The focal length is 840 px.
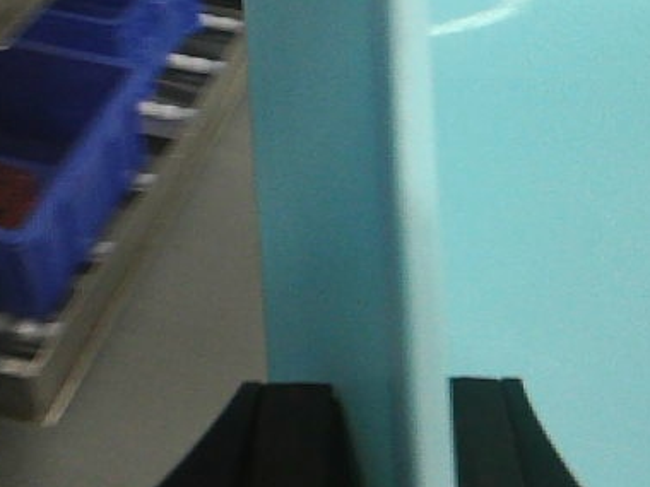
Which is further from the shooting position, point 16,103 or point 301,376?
point 16,103

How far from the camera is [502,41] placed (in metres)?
0.237

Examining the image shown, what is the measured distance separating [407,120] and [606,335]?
0.408ft

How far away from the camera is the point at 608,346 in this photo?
0.672 ft

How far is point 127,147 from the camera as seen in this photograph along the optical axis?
1155 mm

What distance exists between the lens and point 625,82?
0.719 ft

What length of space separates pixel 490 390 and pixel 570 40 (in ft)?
0.473

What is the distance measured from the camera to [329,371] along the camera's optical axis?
0.421ft

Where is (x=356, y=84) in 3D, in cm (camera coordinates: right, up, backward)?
(0.4, 2.1, -11.0)

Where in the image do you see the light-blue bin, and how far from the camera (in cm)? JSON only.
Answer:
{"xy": [353, 127], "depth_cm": 11.1}

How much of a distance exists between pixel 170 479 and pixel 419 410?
0.091ft

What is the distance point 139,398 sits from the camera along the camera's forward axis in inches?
43.56

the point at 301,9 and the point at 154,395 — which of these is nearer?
the point at 301,9

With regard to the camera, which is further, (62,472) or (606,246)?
(62,472)

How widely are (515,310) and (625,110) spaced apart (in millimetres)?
60

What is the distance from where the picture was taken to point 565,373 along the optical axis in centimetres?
21.3

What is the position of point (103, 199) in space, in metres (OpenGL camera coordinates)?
(-0.291, 0.059, -1.125)

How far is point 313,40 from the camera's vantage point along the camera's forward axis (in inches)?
5.27
